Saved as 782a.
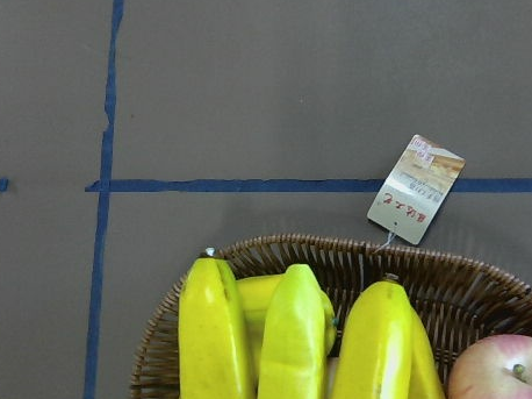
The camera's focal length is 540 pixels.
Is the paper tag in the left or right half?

right

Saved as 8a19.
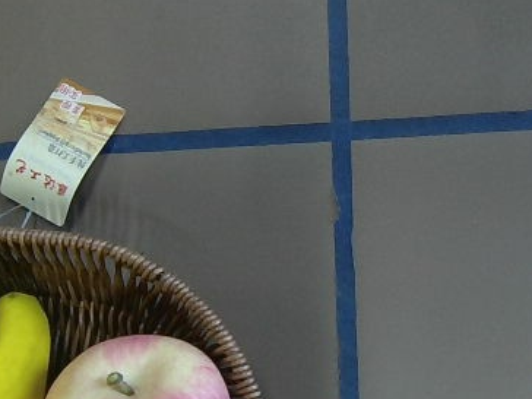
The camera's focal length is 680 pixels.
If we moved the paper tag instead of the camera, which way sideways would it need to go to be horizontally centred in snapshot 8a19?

right

